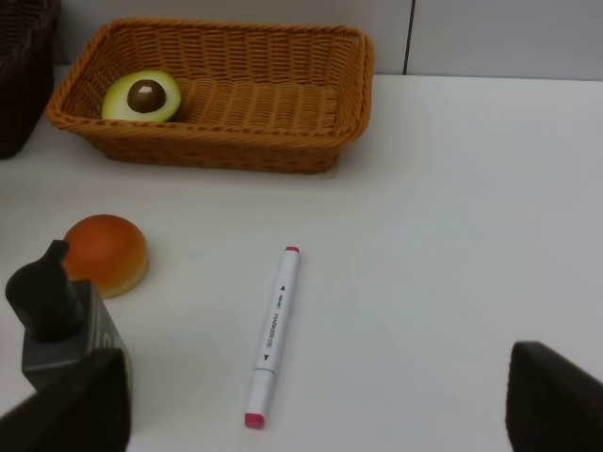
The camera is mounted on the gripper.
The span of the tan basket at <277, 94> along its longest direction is 12 inches.
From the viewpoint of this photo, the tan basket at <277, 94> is 25 inches away.
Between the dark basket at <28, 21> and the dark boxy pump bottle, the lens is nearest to the dark boxy pump bottle.
